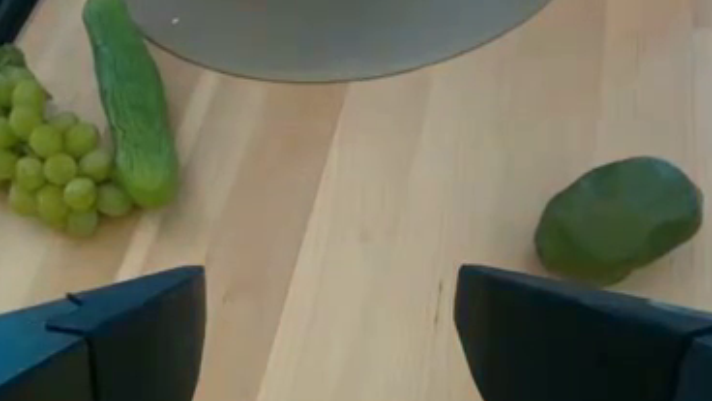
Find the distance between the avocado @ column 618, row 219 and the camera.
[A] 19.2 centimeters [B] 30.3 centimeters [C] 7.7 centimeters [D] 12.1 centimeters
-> [B] 30.3 centimeters
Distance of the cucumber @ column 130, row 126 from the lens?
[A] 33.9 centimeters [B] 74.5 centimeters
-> [A] 33.9 centimeters
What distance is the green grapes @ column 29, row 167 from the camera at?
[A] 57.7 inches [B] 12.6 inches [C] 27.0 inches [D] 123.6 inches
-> [B] 12.6 inches
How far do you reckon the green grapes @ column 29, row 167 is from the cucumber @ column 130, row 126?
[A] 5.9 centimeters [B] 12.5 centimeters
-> [A] 5.9 centimeters
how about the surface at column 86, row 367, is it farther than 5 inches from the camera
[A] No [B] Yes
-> [A] No
